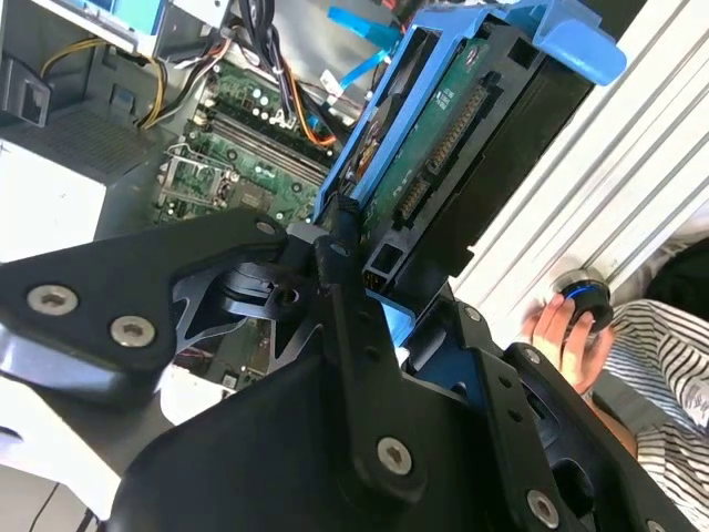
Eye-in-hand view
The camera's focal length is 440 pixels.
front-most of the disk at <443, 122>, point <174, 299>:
Point <174, 299>
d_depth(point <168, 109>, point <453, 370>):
32.0cm
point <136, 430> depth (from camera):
6.6cm
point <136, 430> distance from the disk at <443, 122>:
9.7cm
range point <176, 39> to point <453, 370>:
31.0cm
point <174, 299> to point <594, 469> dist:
9.6cm
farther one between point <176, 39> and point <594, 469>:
Point <176, 39>
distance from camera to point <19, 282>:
6.7cm
